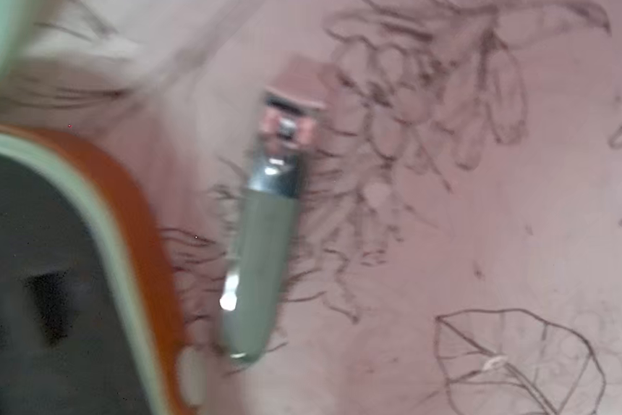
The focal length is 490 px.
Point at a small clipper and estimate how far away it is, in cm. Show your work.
Location: (293, 105)
Edge pixels: (242, 203), (298, 216)
Size in pixels = √((298 - 242)² + (216 - 203)²) = 57 px
True size ≈ 1.1 cm
Distance from the camera = focal length · true size / size in pixels = 490 · 1.1 / 57 = 9.5 cm
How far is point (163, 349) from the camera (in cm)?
9.7
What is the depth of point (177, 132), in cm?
10.2
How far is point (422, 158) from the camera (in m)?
0.102
